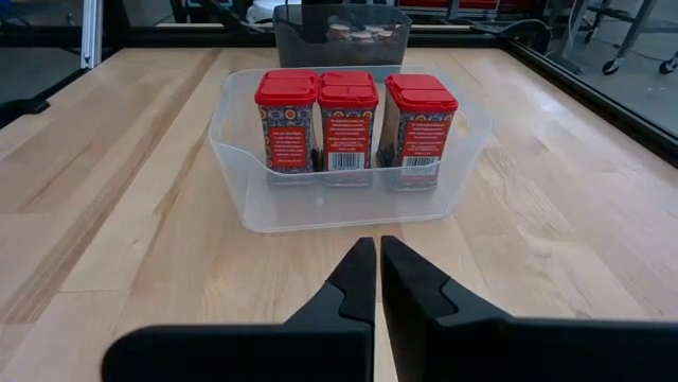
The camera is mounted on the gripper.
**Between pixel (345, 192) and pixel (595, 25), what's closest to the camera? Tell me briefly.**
Pixel (345, 192) sits closer.

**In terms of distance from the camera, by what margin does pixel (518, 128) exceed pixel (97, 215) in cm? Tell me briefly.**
Roughly 13.7 centimetres farther from the camera.

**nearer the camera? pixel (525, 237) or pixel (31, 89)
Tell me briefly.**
Pixel (525, 237) sits closer.

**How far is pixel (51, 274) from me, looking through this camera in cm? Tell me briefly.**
Looks like 22.9 centimetres.

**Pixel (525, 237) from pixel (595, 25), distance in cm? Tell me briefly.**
Around 457.4 centimetres.

